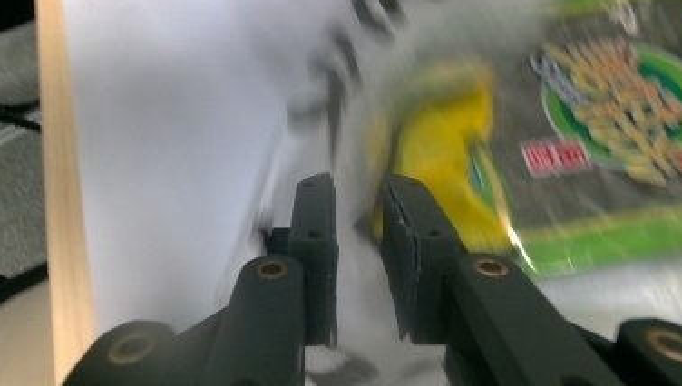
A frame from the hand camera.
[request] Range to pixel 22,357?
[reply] That's 25.3cm.
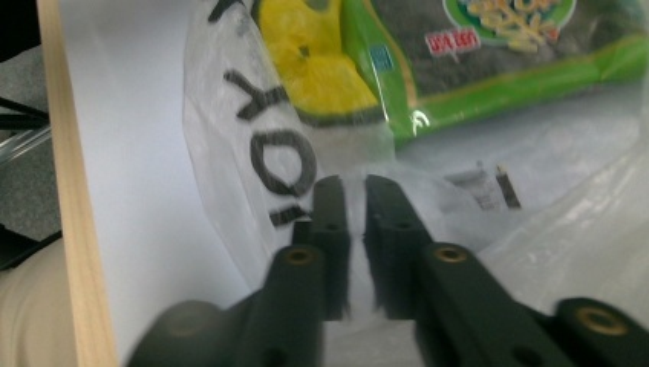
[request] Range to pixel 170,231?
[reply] That's 15.4cm.
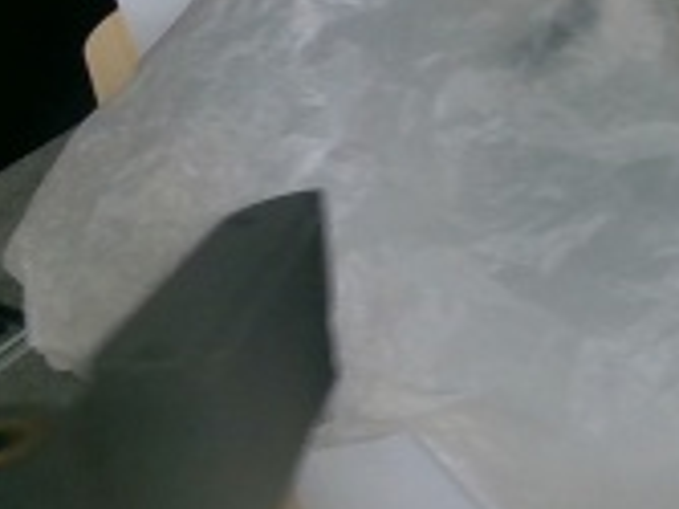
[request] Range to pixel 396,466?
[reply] That's 26.0cm.
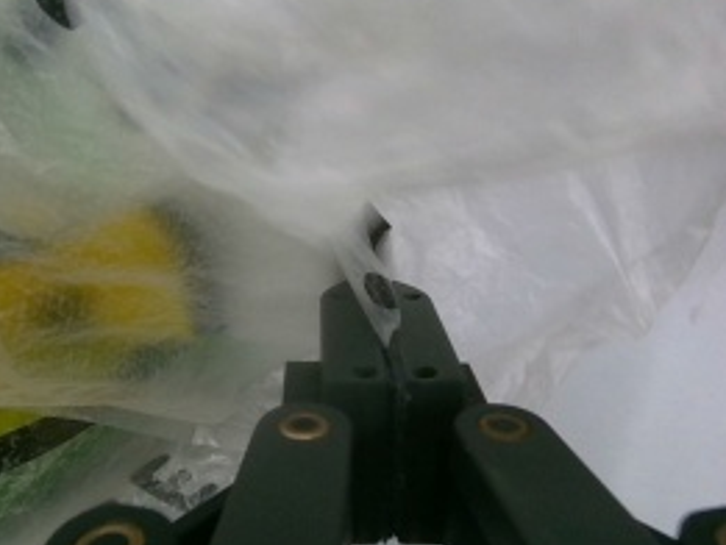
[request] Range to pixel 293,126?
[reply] That's 18.9cm.
